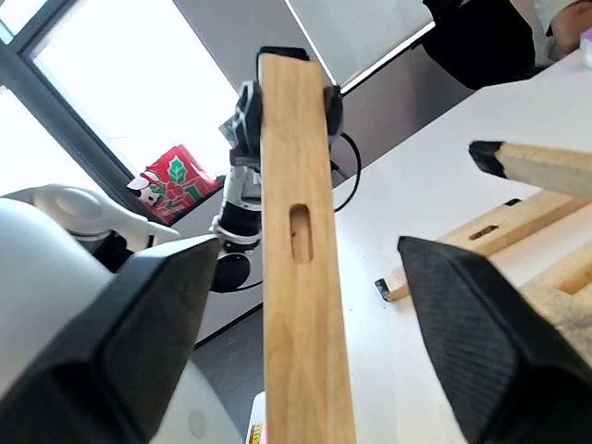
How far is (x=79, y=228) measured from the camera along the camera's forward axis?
28.7cm

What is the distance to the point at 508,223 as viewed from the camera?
295 mm

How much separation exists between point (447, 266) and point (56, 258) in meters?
0.259

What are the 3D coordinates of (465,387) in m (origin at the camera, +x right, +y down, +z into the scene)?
(0.038, 0.035, 0.065)

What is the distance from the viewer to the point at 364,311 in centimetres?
34.5

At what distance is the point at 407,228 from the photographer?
0.437 m

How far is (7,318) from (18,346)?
1.9cm

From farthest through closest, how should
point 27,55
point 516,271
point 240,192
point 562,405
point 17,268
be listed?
point 27,55 > point 240,192 > point 516,271 > point 17,268 > point 562,405

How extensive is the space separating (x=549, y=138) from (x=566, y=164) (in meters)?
0.386

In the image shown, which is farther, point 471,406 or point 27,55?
point 27,55

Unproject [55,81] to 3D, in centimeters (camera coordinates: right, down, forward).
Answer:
(-134.7, -84.5, 152.4)

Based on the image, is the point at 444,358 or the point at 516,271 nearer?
the point at 444,358

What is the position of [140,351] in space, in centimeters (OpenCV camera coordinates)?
(-3.3, 2.4, 5.8)

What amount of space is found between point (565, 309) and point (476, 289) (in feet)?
0.645

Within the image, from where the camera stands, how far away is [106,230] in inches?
12.04

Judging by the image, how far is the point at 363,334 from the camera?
316mm

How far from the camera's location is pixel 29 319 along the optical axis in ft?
0.569

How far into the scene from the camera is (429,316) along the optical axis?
80 millimetres

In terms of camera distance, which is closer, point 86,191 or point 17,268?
point 17,268

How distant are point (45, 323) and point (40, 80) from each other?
6.714 feet

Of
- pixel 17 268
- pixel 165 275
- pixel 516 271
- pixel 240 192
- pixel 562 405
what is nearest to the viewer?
pixel 562 405

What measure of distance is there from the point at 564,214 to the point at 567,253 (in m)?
0.057

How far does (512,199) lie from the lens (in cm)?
33.4
